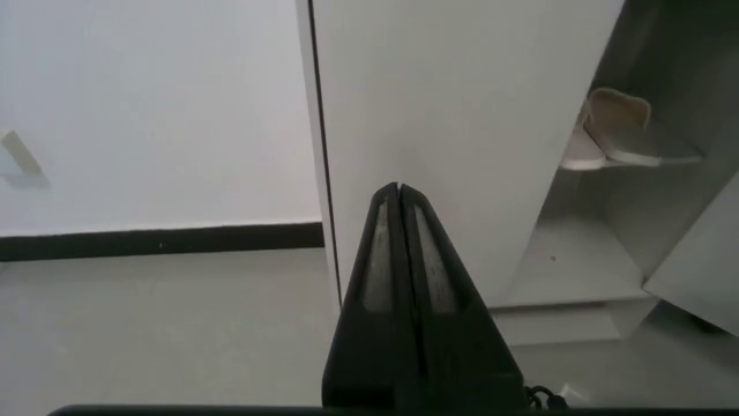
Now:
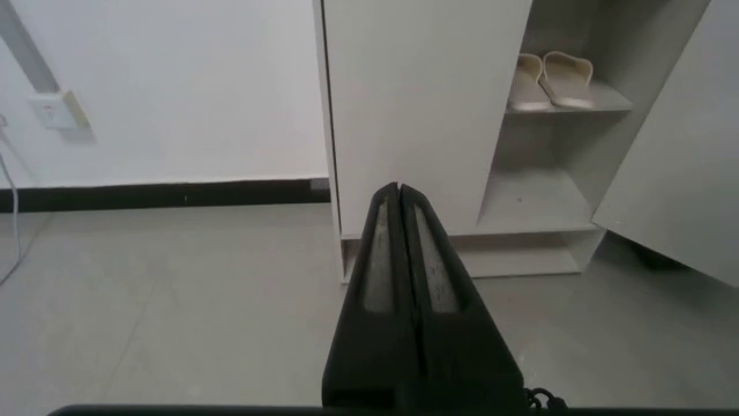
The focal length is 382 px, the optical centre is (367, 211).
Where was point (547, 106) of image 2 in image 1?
[602, 164]
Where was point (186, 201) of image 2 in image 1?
[160, 249]
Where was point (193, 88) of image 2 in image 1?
[161, 126]
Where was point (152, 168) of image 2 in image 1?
[119, 214]
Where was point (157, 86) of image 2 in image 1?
[118, 124]
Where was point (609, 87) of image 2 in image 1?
[667, 130]
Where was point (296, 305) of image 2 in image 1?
[286, 388]
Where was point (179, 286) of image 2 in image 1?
[148, 360]
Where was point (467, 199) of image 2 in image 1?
[495, 273]
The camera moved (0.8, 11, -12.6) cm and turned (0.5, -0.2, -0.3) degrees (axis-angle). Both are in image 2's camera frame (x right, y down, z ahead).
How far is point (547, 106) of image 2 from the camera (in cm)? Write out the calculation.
In image 1: (602, 164)
Lens distortion: small
Without the rotation = (602, 164) rotated by (-0.5, 0.2, 0.3) degrees = (604, 169)
Parallax in y = 169 - 106 = 63 px
Pixels from centre = 169 - 211 = -42 px
Depth = (focal length * move down - pixels from centre * move ahead) / parallax = (382 * 11 - (-42) * (-12.6)) / 63 = (4202 - 529.2) / 63 = 3672.8 / 63 = 58.3 cm
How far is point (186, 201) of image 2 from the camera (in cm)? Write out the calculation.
In image 1: (160, 249)
Lens distortion: small
Without the rotation = (160, 249) rotated by (-0.5, 0.2, 0.3) degrees = (161, 251)
Parallax in y = 251 - 201 = 50 px
Pixels from centre = 251 - 211 = 40 px
Depth = (focal length * move down - pixels from centre * move ahead) / parallax = (382 * 11 - 40 * (-12.6)) / 50 = (4202 - (-504)) / 50 = 4706 / 50 = 94.1 cm
